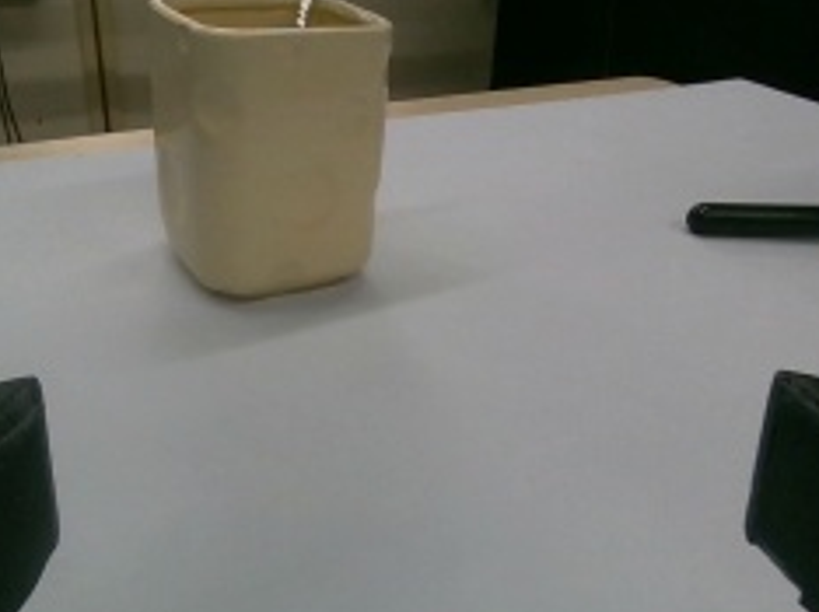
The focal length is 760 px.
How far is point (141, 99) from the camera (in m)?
1.539
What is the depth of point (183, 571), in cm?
20.6
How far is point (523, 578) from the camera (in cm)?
20.9
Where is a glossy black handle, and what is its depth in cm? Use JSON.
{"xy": [715, 218], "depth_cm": 40.0}
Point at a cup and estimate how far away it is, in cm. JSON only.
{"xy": [267, 85], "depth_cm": 27.0}
